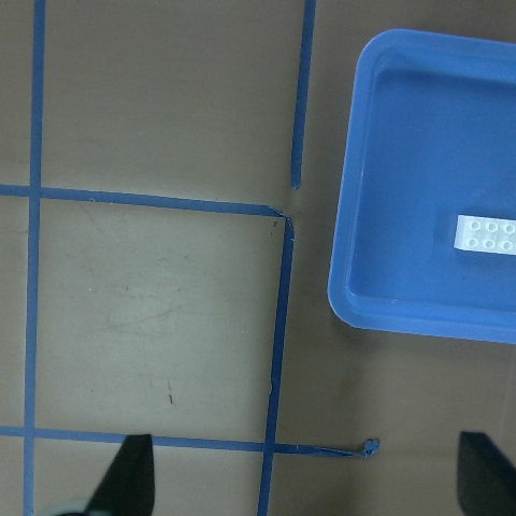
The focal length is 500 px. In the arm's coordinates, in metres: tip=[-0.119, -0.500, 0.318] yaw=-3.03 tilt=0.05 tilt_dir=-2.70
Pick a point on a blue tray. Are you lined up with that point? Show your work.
Blue tray: pixel (468, 126)
Where the gripper would land: (270, 286)
Error right in the picture: about 0.191 m
Error up in the picture: about 0.149 m
Picture right, in the arm's axes = (cos(yaw), sin(yaw)) = (cos(-3.03), sin(-3.03)) = (-0.994, -0.111)
Picture up, in the arm's axes = (-sin(yaw), cos(yaw)) = (0.111, -0.994)
Move = error right * picture right + error up * picture up = 0.191 * (-0.994, -0.111) + 0.149 * (0.111, -0.994) = (-0.173, -0.169) m
Goal = tip + move = (-0.119, -0.500) + (-0.173, -0.169) = (-0.292, -0.669) m
Distance to move = sqrt((-0.173)^2 + (-0.169)^2) = 0.242 m
Lined up (within 0.02 m)? 0.242 >= 0.02, so no
